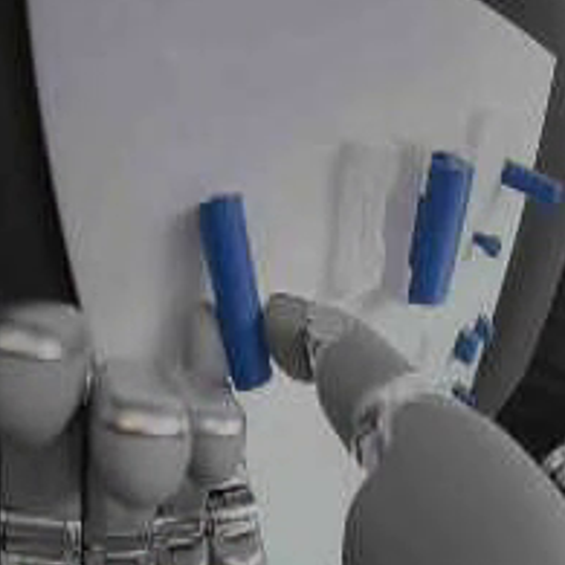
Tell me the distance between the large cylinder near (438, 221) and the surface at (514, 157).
approximately 173 mm
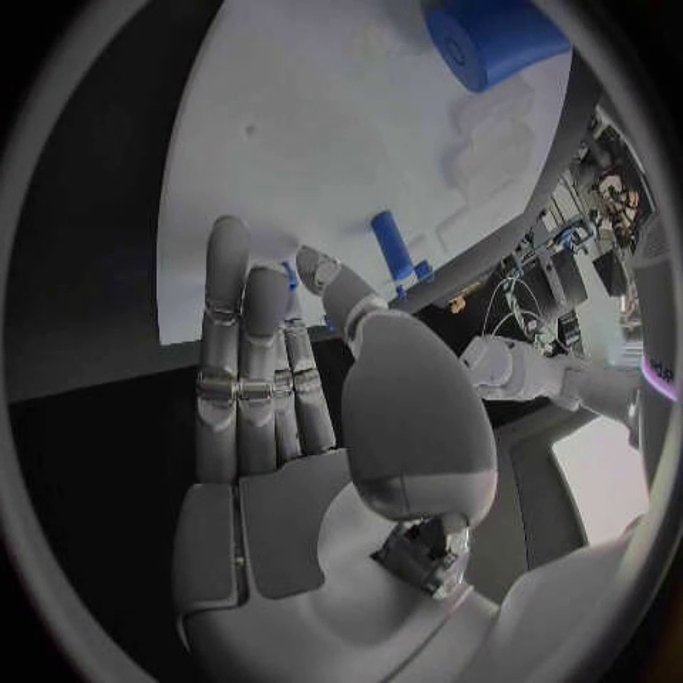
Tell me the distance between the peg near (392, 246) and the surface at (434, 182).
approximately 64 mm
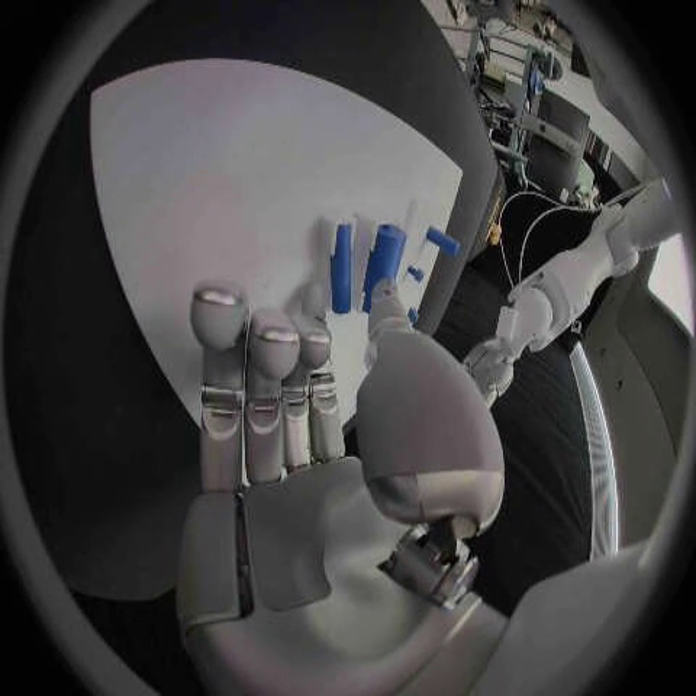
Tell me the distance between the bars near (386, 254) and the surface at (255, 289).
approximately 99 mm
